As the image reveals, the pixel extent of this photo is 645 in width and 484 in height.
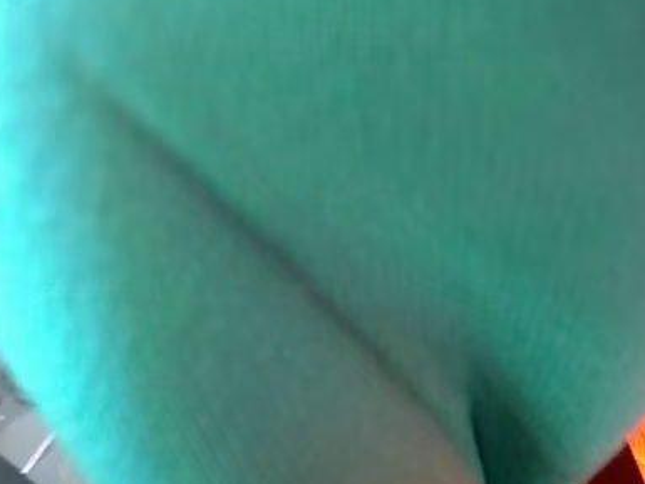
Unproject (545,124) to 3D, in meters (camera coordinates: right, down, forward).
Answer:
(0.020, -0.011, 0.058)

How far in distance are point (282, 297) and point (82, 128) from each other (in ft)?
0.073

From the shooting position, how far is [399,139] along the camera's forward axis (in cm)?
5.8

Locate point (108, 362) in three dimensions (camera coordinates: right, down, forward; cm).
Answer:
(-1.8, 1.0, 5.7)

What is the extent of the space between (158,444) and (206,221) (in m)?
0.020

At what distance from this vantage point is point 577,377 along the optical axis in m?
0.062

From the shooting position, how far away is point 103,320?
57 mm

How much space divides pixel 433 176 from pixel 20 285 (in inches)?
1.47

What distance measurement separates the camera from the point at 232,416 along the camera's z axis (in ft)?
0.185

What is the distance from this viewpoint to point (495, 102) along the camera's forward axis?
0.058 meters

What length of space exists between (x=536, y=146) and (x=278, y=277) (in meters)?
0.026

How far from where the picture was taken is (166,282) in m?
0.057

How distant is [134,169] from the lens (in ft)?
0.189

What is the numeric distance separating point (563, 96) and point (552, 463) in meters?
0.036

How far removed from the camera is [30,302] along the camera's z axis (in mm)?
59

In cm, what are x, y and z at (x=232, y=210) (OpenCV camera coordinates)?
(-0.8, -0.3, 5.9)

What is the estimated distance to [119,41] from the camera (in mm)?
57
